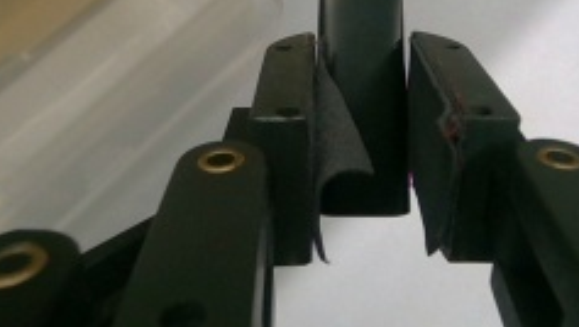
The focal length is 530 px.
**how far away is the stick at (362, 52) from the camera in this shot**
99 millimeters

**Tell me which of the spot at (130, 35) and the spot at (201, 50) is more distant from the lens.**
the spot at (130, 35)

**Estimate how far from the lens the spot at (257, 135) is.**
79 millimeters

**distance camera the spot at (516, 89)**
228 millimeters

